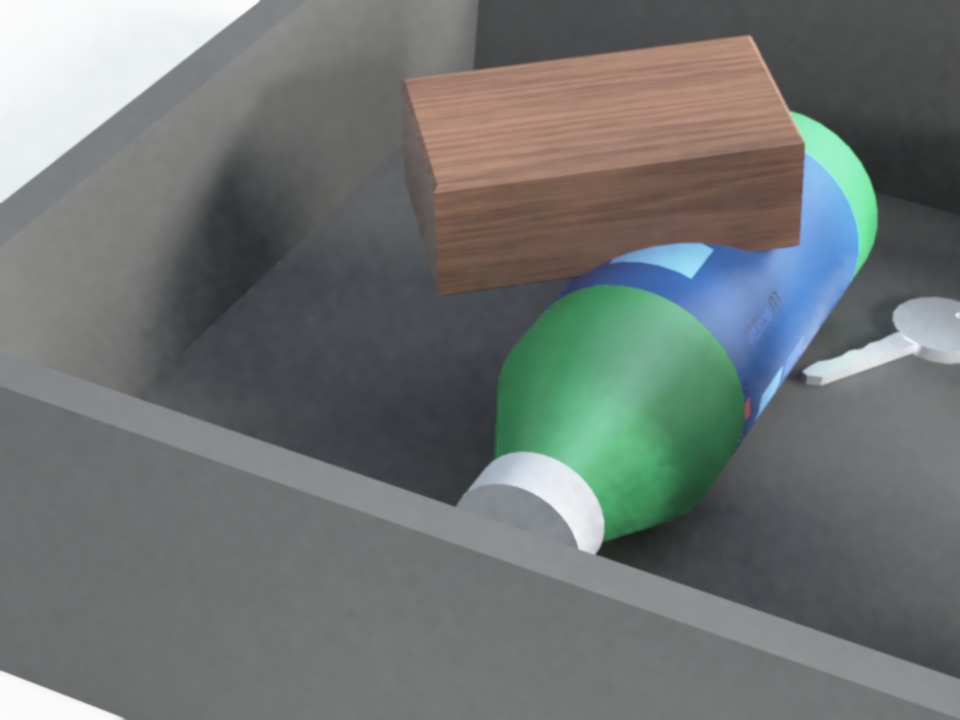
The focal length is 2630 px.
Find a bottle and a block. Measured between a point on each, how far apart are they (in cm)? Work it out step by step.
Bottle: pixel (665, 366), depth ~ 57.8 cm
Block: pixel (599, 161), depth ~ 59.5 cm
Offset across the image ~ 4.8 cm
Depth offset = 59.5 - 57.8 = 1.7 cm
Distance = sqrt(offset across the image**2 + depth offset**2) = sqrt(4.8**2 + 1.7**2) = 5.1 cm
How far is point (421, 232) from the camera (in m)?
0.624
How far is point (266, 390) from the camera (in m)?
0.647
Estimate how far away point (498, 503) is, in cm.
55.5
